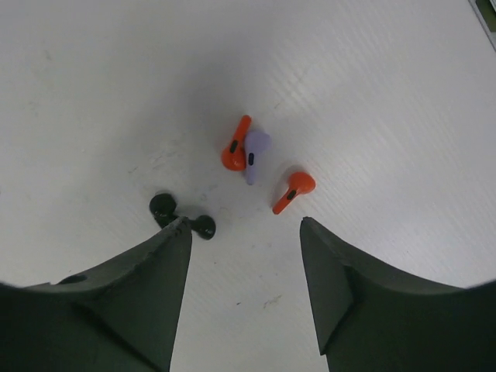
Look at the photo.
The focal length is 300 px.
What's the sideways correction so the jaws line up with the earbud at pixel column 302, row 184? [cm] right 3.3 cm
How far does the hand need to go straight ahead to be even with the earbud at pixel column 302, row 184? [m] 0.036 m
